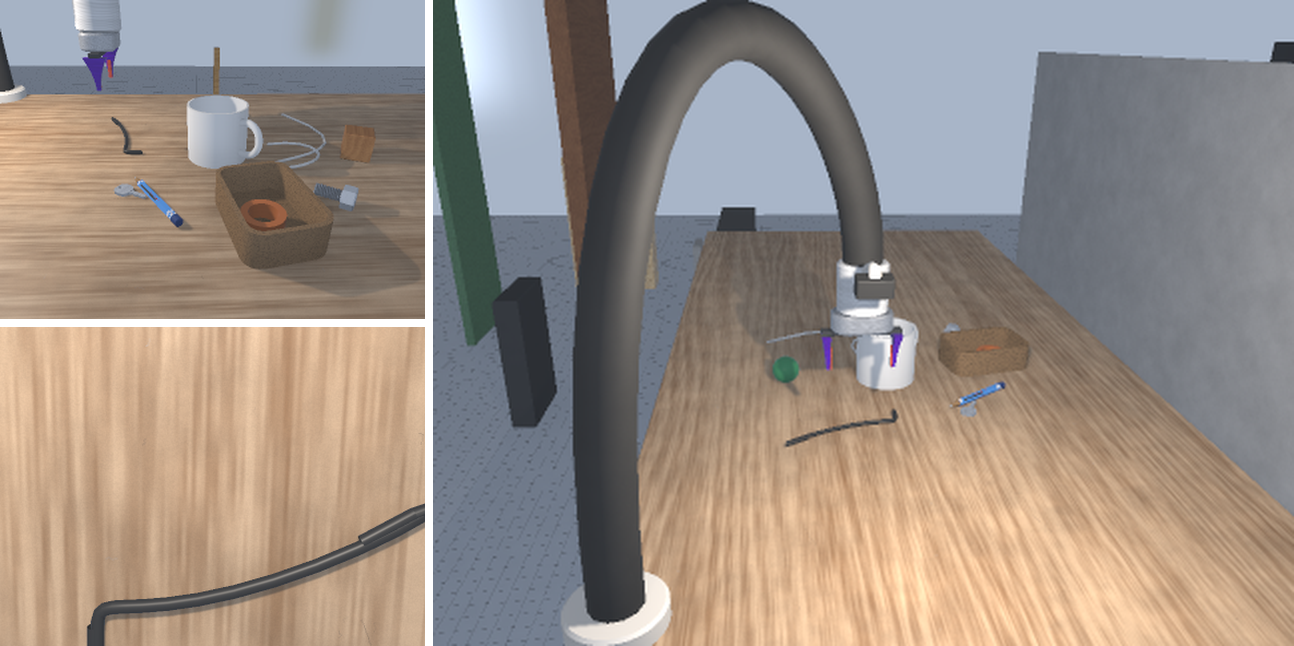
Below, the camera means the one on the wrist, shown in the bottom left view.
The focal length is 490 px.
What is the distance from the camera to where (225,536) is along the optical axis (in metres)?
0.23

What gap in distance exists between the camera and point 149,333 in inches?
8.15

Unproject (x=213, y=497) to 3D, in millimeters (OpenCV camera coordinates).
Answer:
(1, 5, 222)

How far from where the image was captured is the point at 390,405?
21.3 centimetres

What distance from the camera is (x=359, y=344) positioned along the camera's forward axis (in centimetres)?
20.7

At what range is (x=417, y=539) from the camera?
0.740 ft

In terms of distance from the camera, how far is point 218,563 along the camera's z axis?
22.9cm

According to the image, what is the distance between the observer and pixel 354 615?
0.766ft

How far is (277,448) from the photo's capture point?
0.712 ft

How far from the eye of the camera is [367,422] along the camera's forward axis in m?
0.21
